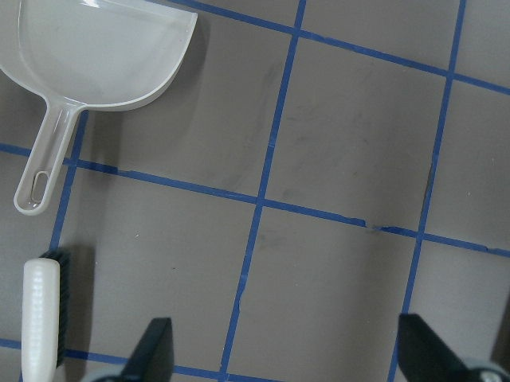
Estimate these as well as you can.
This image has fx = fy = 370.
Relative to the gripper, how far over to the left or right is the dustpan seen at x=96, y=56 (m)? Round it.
0.22 m to the left.
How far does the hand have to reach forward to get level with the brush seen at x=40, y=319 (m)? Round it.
0.24 m from the fingertips.
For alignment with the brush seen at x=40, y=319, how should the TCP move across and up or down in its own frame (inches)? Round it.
Move 10 in to the left and 4 in down.
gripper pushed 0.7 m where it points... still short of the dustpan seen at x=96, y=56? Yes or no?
no
